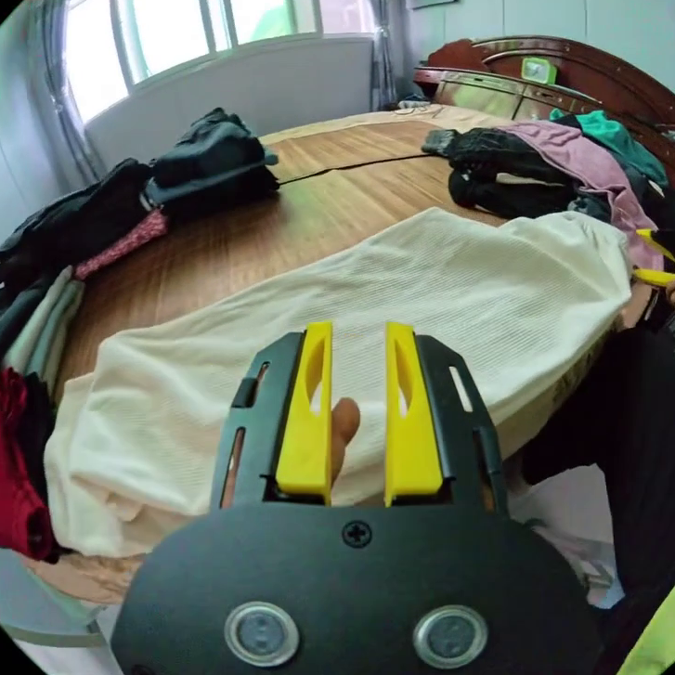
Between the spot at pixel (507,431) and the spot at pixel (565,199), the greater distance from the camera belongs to the spot at pixel (565,199).
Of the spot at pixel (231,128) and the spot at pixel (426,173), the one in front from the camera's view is the spot at pixel (231,128).
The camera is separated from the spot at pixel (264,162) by 50.2 centimeters.
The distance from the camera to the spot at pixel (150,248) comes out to 53.0 centimeters.
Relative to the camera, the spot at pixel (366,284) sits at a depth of 33.2 centimeters.
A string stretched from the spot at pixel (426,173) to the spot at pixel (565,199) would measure 35.4 centimeters.
